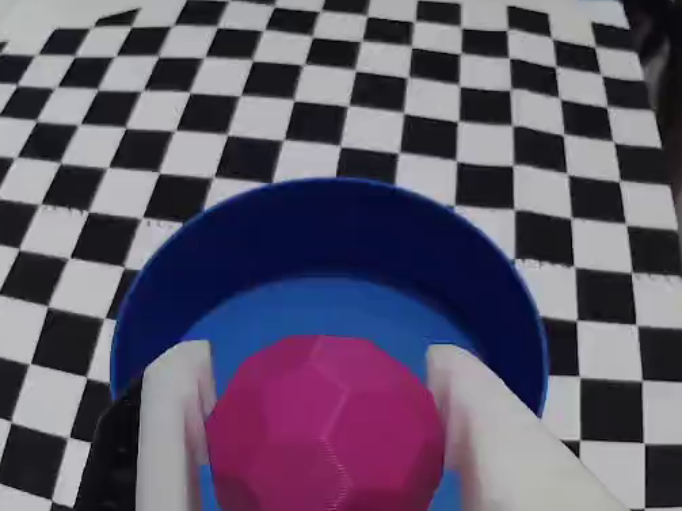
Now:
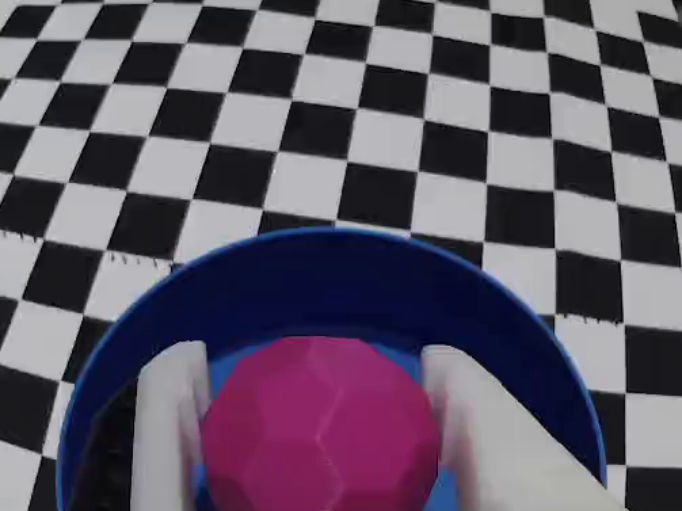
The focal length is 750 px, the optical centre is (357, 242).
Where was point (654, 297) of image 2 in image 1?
[601, 247]
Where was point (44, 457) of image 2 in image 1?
[89, 380]
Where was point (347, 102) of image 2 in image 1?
[340, 101]
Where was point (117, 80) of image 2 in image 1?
[147, 88]
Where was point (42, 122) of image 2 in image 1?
[84, 122]
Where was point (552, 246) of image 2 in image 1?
[511, 207]
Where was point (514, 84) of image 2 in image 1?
[480, 84]
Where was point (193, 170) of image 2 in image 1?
[214, 155]
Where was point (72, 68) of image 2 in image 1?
[108, 78]
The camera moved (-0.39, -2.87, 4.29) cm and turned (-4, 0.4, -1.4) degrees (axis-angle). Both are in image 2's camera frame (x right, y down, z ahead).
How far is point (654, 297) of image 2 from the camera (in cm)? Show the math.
In image 1: (601, 247)
Lens distortion: too large to triangulate
Depth ≈ 19.5 cm
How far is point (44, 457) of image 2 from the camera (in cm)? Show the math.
In image 1: (89, 380)
Lens distortion: too large to triangulate
Depth ≈ 16.0 cm
